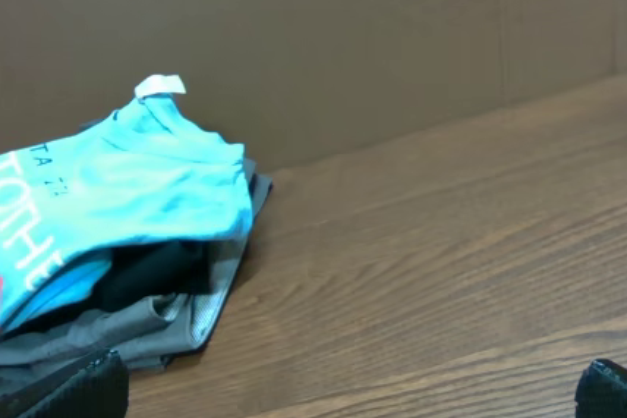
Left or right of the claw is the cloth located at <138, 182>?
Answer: left
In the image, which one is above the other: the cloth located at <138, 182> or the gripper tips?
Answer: the cloth located at <138, 182>
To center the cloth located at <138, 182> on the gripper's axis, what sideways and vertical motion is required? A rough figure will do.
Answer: left: 7 inches / down: 3 inches
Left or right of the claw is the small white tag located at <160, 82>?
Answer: left
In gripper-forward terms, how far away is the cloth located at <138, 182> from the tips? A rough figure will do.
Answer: about 11 inches
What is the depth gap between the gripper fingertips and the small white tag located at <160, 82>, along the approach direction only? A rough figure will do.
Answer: about 16 inches
